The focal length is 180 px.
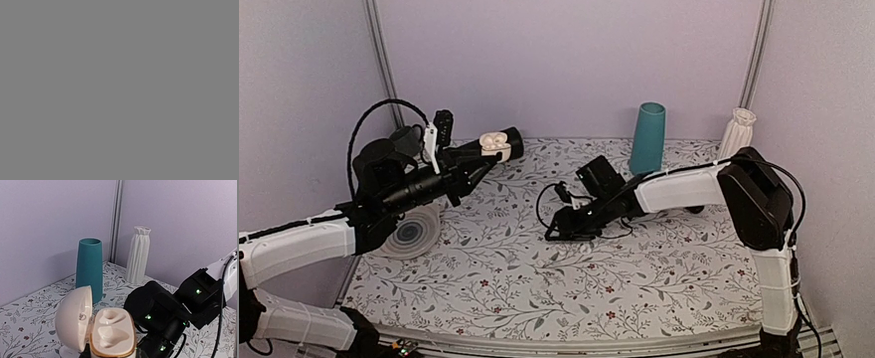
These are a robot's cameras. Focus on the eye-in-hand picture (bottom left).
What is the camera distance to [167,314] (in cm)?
27.5

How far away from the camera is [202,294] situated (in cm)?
27.7

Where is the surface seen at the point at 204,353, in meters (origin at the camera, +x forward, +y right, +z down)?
(0.454, 0.252, 0.245)

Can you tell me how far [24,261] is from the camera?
56.1 cm

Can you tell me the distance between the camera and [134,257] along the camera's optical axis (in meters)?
0.746

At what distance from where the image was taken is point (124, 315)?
3.74 inches

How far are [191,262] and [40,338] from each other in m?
0.680

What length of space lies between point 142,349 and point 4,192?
1.737ft

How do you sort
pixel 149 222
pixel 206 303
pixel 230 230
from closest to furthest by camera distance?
pixel 206 303 → pixel 230 230 → pixel 149 222

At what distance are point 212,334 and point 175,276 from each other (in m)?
0.373

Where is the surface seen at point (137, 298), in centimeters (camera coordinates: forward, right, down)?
(28.2, 3.0, 4.6)

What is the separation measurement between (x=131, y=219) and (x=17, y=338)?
72.8 centimetres

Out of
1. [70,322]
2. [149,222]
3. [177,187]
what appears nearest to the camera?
[70,322]

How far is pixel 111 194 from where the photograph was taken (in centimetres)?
84.4

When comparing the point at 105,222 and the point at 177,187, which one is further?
the point at 105,222

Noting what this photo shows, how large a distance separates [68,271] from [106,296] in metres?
0.215

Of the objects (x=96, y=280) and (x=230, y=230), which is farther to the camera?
(x=230, y=230)

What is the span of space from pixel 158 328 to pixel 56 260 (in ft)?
1.750

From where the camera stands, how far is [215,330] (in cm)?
54.6

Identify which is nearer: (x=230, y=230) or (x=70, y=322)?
(x=70, y=322)

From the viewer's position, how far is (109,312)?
9.6cm

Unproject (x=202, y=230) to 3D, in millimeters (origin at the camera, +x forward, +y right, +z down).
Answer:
(716, 363, -162)

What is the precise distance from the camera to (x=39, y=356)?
388 mm
